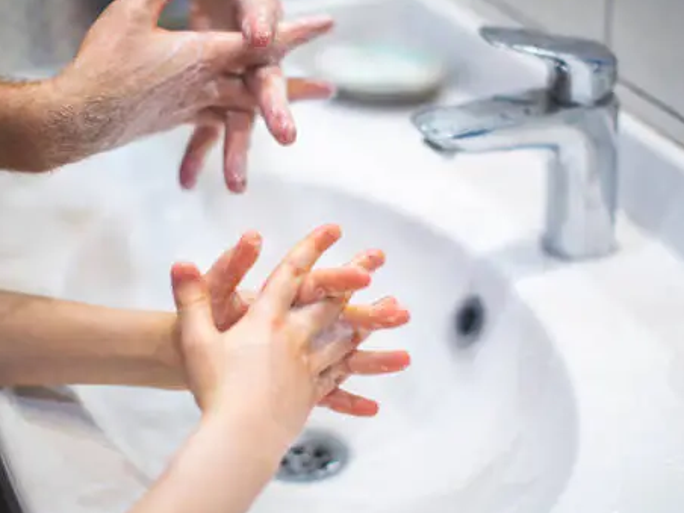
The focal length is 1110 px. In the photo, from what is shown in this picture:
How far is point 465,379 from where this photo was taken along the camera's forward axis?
0.85 m

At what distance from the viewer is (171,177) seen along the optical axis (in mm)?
1016

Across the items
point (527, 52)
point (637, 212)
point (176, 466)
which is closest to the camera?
point (176, 466)

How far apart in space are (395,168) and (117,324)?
0.34 metres

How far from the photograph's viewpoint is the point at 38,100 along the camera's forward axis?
74cm

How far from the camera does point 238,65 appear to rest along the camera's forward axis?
0.85m

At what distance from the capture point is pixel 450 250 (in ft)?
2.92

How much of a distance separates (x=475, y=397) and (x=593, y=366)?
131 millimetres

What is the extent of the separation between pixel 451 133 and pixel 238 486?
0.96ft

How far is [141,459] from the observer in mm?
787

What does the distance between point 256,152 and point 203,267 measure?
122 millimetres

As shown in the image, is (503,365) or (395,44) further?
(395,44)

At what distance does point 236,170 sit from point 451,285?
193 mm

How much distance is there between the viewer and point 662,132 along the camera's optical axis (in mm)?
865

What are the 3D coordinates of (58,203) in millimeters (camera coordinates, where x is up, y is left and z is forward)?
(45, 241, 951)

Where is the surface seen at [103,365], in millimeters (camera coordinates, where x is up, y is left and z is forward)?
(-72, 157, 738)

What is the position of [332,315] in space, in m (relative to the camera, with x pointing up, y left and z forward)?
(-0.04, 0.01, 0.68)

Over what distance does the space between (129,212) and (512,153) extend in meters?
0.34

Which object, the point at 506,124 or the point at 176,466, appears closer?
the point at 176,466

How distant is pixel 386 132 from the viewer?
1.05 meters

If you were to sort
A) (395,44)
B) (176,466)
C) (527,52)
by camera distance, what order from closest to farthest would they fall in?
(176,466)
(527,52)
(395,44)

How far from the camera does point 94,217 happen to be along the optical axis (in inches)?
37.0
